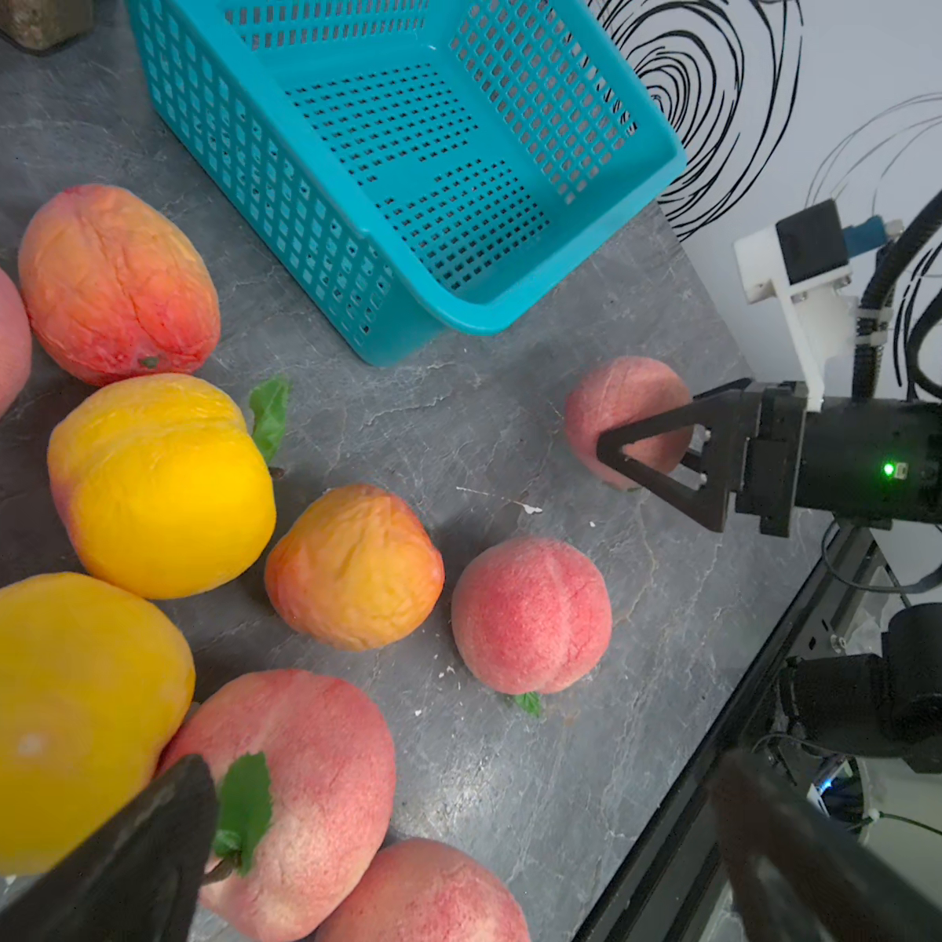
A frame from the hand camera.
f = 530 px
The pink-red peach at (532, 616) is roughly 7.8 cm across.
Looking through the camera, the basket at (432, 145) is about 42.4 cm away.
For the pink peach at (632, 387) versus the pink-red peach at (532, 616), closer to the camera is the pink-red peach.
